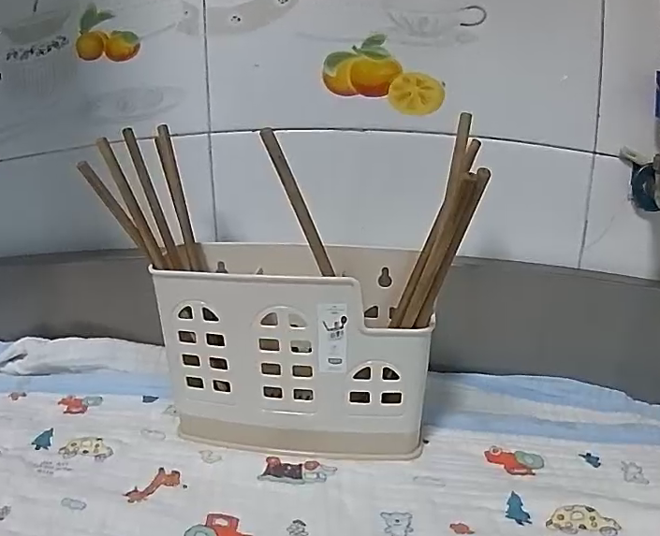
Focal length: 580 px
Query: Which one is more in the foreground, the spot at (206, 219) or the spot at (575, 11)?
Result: The spot at (575, 11).
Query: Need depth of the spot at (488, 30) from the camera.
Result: 442 mm.
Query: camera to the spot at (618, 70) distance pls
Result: 434 mm.
